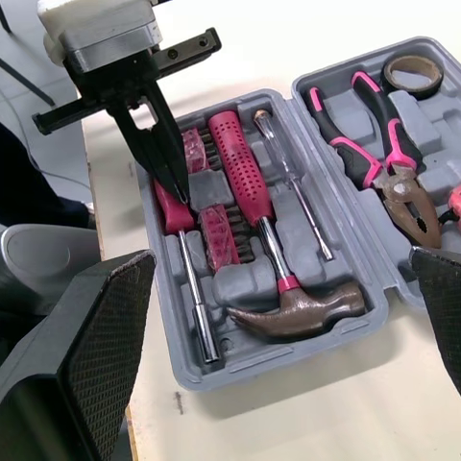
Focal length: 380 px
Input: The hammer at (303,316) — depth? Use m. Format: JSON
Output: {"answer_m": 0.207}
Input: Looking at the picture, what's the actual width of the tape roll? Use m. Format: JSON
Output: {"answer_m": 0.044}
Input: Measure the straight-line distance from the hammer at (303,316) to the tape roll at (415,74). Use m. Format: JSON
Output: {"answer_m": 0.211}
